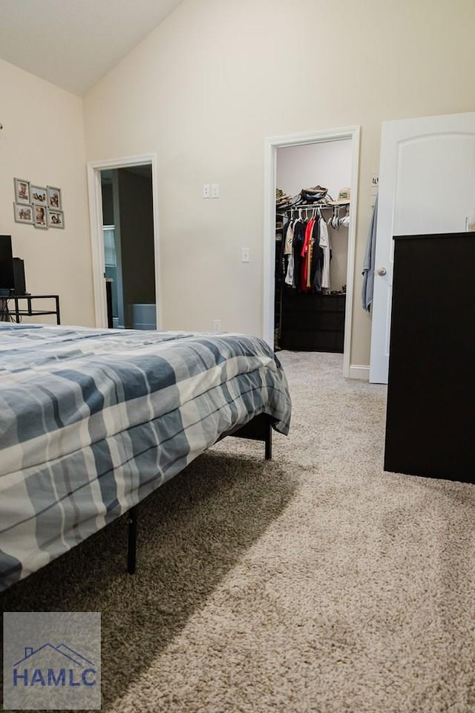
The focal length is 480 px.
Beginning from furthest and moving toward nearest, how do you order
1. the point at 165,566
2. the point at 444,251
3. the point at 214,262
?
1. the point at 214,262
2. the point at 444,251
3. the point at 165,566

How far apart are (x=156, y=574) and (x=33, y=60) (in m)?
4.29

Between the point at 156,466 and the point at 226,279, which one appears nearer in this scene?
the point at 156,466

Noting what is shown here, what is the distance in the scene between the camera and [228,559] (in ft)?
4.27

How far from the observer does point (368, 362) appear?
150 inches

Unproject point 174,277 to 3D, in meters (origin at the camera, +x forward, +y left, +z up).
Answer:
(4.44, 0.58, 0.74)

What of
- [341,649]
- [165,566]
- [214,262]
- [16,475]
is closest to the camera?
[16,475]

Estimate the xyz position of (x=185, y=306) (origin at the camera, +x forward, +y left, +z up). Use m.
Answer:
(4.43, 0.49, 0.47)

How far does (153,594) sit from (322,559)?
0.47 meters

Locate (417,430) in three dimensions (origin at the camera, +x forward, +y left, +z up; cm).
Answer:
(186, -70, -29)

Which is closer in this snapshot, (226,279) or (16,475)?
(16,475)

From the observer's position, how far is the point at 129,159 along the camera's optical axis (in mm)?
4445

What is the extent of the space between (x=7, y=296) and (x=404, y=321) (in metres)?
3.02

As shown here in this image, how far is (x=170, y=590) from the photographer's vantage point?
45.7 inches

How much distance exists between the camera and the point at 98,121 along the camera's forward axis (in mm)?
4547

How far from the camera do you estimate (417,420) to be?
1853mm

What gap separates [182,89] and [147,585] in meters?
4.16

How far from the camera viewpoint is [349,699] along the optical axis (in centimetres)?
86

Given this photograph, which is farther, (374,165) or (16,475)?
(374,165)

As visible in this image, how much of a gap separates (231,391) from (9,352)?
669 mm

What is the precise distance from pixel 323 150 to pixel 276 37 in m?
2.22

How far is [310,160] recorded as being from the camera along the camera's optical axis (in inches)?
233

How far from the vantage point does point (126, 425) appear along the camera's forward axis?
3.52ft
